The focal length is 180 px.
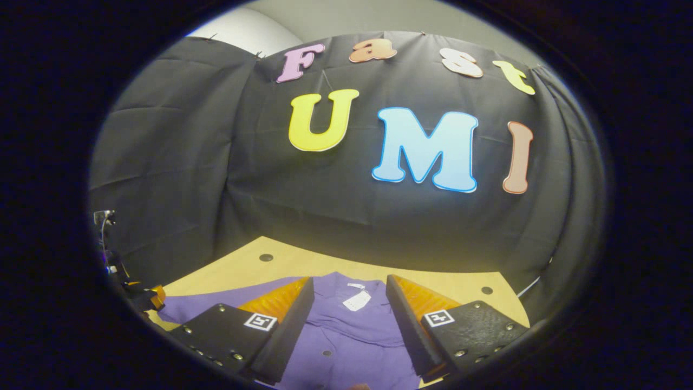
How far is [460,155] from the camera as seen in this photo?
1.477ft

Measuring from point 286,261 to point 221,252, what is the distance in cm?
67.8

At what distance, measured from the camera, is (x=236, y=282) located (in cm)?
39.4

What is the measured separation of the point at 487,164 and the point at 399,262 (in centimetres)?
50.4

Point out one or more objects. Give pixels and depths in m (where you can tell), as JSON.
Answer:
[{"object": "purple collared shirt", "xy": [346, 336]}, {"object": "wooden table", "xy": [433, 284], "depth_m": 0.458}, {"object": "white tag", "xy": [356, 301], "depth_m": 0.387}]

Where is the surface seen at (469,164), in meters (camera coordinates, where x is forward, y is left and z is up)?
(0.443, -0.387, 0.123)

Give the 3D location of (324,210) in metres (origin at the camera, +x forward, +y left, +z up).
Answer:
(0.642, 0.087, -0.049)

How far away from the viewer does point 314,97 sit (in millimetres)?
599

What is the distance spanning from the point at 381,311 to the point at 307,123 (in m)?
0.751

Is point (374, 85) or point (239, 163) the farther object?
point (239, 163)

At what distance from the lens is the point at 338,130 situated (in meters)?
0.581

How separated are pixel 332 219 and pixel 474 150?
1.884 ft

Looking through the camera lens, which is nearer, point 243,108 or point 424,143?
point 424,143

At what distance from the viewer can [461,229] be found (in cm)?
49.5

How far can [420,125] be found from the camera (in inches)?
19.40

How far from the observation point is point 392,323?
11.17 inches

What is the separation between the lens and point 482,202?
17.95 inches

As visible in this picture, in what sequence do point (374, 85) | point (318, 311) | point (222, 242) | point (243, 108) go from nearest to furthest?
point (318, 311)
point (374, 85)
point (243, 108)
point (222, 242)
